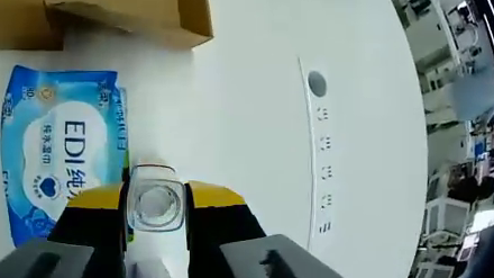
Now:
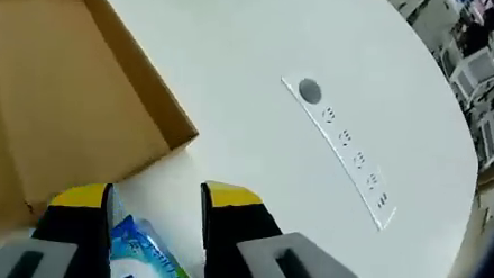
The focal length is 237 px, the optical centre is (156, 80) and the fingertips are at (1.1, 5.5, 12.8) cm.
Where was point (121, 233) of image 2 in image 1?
[101, 79]
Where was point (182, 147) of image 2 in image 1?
[192, 40]
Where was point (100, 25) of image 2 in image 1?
out of view
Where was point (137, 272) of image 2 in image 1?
[90, 124]
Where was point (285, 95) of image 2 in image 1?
[295, 72]
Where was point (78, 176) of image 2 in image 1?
out of view
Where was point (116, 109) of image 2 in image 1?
out of view
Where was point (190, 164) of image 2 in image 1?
[189, 64]
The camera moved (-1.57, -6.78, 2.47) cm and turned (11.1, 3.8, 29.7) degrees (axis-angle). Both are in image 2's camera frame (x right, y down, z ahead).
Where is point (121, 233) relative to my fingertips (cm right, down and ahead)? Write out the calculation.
Match in image 1: (101, 79)
Lens distortion: too large to triangulate
Depth by eye ≈ 17.4 cm
Right of the camera ≈ -3.0 cm
Down from the camera ≈ 13.3 cm
From the fingertips = (right, down, depth) − fingertips = (-3.0, 13.3, 17.4) − (1.1, 5.5, 12.8) = (-4.1, 7.8, 4.6) cm
Is that point where the fingertips would close? no
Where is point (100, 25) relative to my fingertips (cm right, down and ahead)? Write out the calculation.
Match in image 1: out of view, so can't triangulate
Depth by eye ≈ 32.2 cm
Right of the camera ≈ -7.9 cm
Down from the camera ≈ -7.8 cm
From the fingertips = (right, down, depth) − fingertips = (-7.9, -7.8, 32.2) − (1.1, 5.5, 12.8) = (-9.0, -13.3, 19.4) cm
Is that point where the fingertips would close? no
